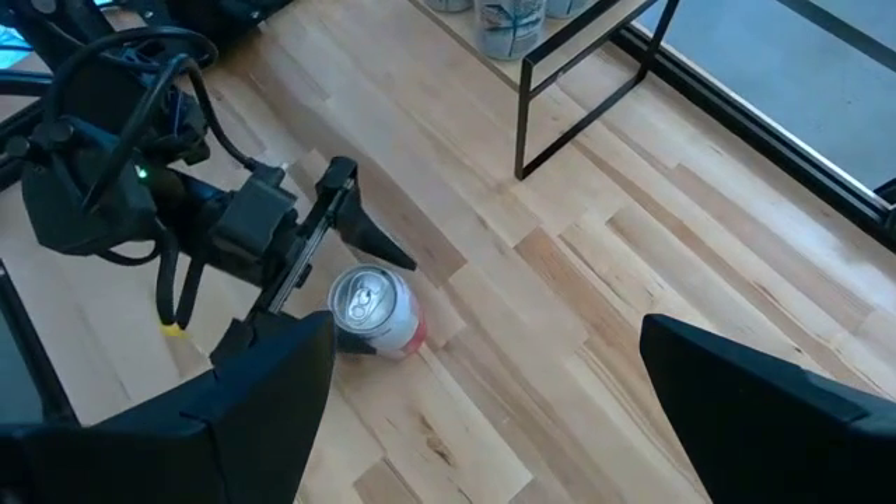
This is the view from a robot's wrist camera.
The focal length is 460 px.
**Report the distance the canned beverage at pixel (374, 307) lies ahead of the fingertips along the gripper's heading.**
approximately 211 mm

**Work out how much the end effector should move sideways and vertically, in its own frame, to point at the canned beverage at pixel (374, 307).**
left: 73 mm, then down: 104 mm

